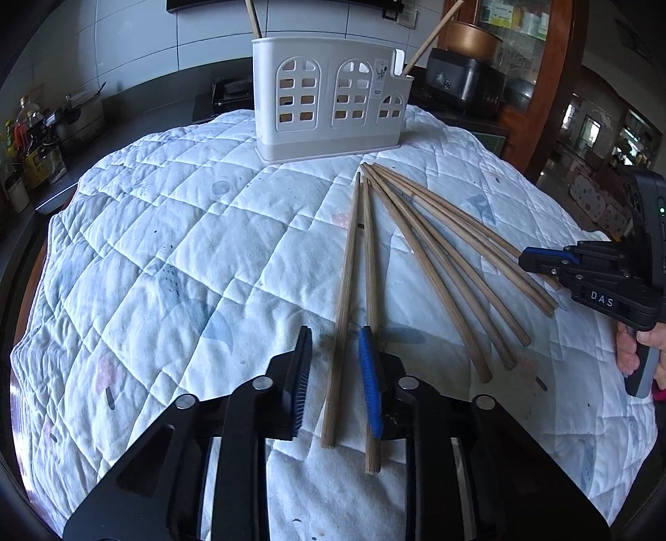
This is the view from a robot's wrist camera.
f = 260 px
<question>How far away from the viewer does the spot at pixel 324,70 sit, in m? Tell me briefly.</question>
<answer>Roughly 0.202 m.</answer>
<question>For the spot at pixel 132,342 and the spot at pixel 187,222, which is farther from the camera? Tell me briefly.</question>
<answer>The spot at pixel 187,222, by depth.</answer>
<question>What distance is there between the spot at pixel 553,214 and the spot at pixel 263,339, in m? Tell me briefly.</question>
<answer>Just about 0.413 m.</answer>
